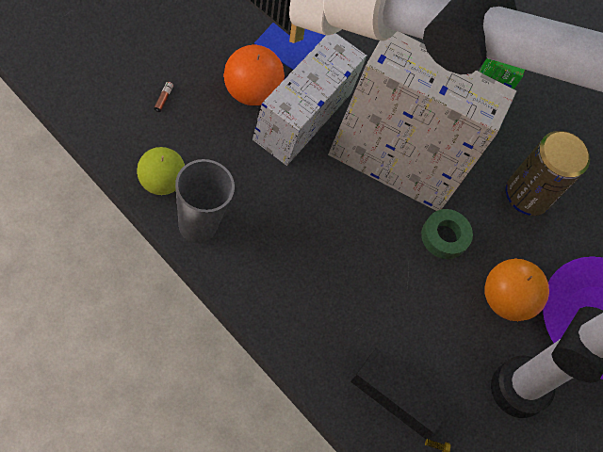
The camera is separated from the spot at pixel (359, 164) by 1231 millimetres.
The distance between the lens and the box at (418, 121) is 1098 millimetres.
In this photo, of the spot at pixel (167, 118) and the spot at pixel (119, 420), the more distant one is the spot at pixel (119, 420).
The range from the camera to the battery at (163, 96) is 1227 millimetres.
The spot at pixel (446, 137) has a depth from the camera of 1100 millimetres.
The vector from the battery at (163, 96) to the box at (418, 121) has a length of 349 millimetres.
